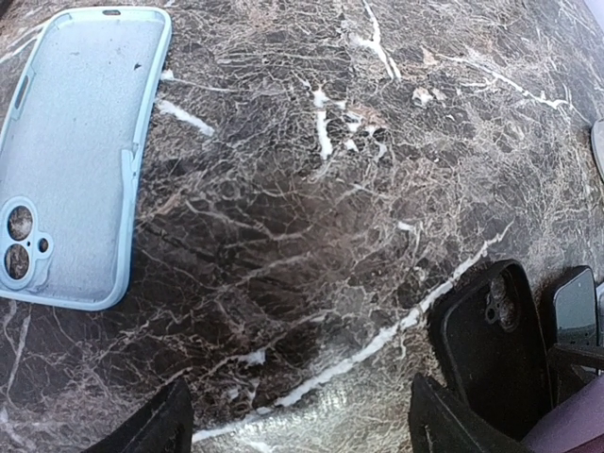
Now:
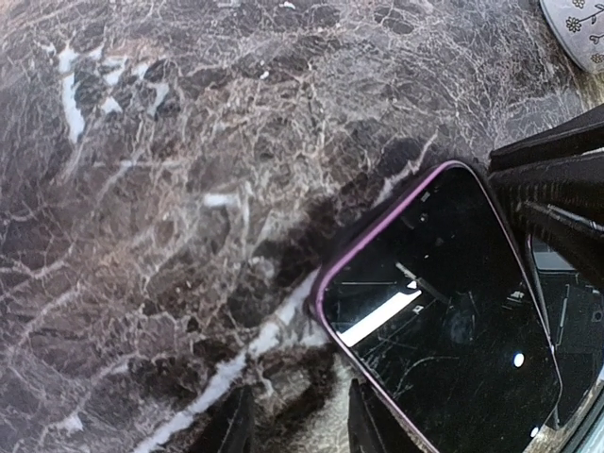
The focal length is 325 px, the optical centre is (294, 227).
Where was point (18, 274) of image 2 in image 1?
[257, 232]
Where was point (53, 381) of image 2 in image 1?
[256, 319]
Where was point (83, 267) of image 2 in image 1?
[315, 242]
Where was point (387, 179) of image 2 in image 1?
[485, 241]
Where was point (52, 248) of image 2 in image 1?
[294, 223]
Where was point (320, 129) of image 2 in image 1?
[459, 202]
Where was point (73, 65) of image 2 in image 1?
[325, 105]
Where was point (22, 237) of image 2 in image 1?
[269, 207]
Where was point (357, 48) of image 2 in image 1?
[482, 157]
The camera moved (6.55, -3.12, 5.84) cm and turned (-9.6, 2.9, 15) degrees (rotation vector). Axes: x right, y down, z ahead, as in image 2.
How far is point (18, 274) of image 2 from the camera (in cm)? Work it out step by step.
In image 1: (257, 232)
Lens distortion: too large to triangulate
Estimated depth ≈ 7.8 cm
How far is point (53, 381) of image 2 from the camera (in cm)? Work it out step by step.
In image 1: (256, 319)
Lens distortion: too large to triangulate
Estimated depth ≈ 7.9 cm
